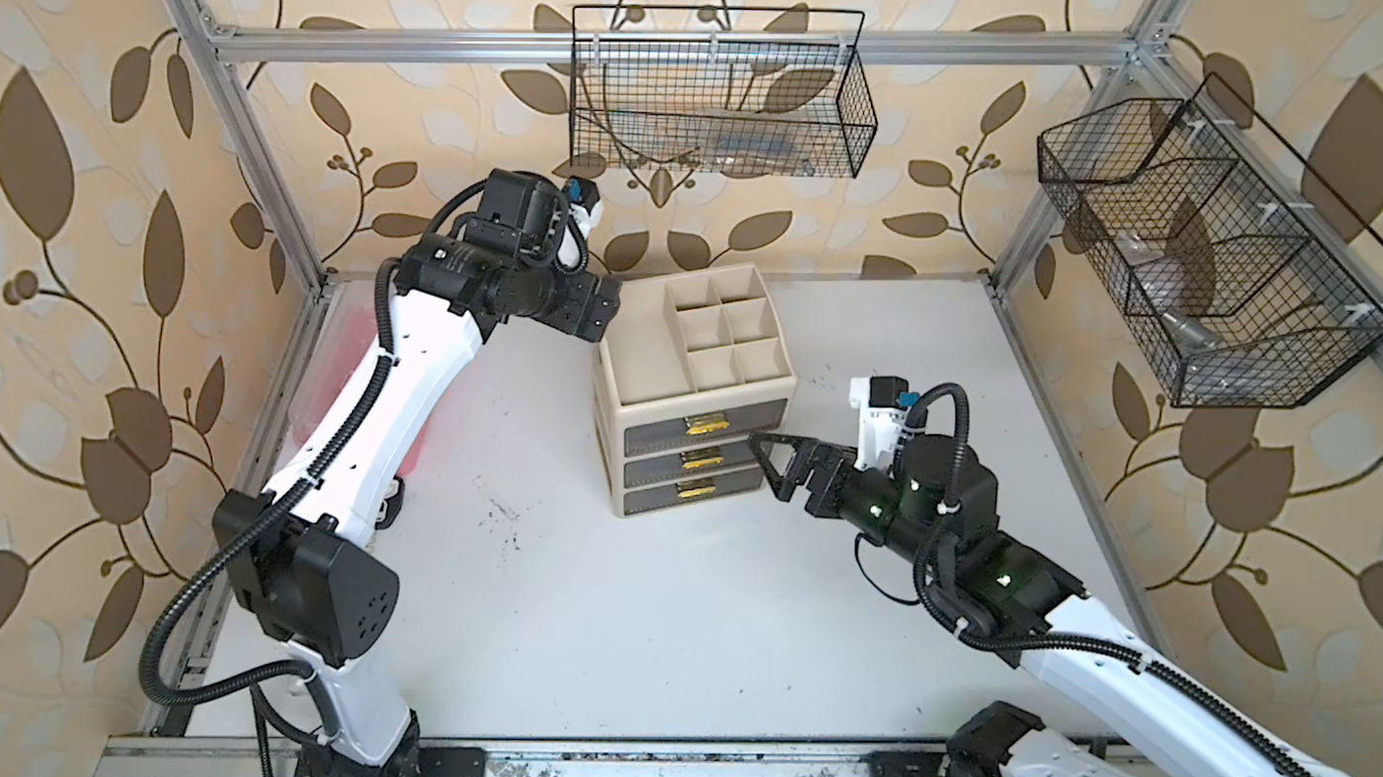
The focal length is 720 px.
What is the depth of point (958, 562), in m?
0.581
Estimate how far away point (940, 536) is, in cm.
56.9
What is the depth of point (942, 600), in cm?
57.4
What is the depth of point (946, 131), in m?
1.058
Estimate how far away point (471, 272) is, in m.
0.543
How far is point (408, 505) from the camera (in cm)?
97.7
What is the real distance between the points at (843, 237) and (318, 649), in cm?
100.1
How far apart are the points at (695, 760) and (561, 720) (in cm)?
15.0
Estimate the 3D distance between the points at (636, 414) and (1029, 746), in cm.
46.2
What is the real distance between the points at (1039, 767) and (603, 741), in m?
0.420
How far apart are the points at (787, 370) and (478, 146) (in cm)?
58.2
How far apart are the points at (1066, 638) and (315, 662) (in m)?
0.530
